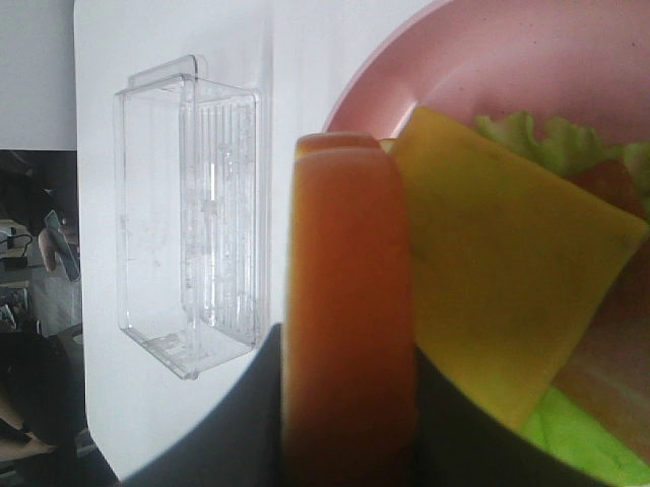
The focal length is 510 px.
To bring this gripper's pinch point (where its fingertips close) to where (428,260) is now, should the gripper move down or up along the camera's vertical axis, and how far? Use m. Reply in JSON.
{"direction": "up", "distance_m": 0.019}

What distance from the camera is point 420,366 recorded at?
0.305 ft

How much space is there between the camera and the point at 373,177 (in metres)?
0.084

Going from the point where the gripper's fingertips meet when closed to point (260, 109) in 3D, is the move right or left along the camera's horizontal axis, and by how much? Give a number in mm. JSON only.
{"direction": "left", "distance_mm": 42}

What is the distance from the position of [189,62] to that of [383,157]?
24.1 centimetres

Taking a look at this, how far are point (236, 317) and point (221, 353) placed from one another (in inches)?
1.05

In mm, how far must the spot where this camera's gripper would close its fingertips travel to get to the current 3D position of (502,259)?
72

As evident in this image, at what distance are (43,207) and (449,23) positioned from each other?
119.9 cm

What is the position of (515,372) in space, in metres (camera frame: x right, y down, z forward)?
(0.061, 0.047, 0.164)

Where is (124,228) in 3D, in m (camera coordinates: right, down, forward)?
(-0.159, 0.002, 0.404)

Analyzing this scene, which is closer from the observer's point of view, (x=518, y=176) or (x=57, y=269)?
(x=518, y=176)

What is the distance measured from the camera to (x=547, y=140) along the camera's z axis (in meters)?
0.159

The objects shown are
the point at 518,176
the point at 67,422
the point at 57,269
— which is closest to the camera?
the point at 518,176

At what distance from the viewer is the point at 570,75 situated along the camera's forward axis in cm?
17.1

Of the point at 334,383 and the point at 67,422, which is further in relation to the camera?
the point at 67,422

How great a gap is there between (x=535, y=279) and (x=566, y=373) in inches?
1.17

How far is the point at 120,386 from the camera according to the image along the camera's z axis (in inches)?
23.12

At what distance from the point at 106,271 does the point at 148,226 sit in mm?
228

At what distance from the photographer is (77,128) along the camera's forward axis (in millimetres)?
666

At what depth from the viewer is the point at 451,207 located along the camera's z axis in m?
0.176

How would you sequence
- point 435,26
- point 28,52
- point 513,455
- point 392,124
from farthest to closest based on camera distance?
point 28,52 → point 392,124 → point 435,26 → point 513,455

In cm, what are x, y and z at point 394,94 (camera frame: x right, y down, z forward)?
(2.9, -5.6, 21.6)

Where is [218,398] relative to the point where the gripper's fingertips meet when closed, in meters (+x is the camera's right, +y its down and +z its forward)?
(-0.082, 0.102, 0.274)

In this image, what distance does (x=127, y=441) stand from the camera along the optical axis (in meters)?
0.580

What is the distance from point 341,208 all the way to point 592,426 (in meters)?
0.119

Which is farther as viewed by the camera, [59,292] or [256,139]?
[59,292]

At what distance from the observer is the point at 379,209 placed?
0.268ft
